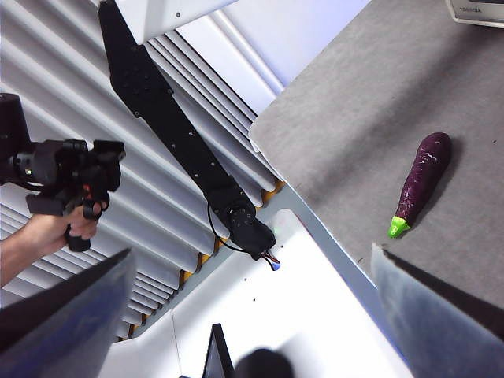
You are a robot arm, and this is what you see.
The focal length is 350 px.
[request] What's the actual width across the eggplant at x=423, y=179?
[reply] About 3.9 cm.
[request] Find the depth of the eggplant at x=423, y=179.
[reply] About 49.3 cm from the camera.
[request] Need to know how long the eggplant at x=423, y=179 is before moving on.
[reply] I make the eggplant at x=423, y=179 about 16.0 cm.
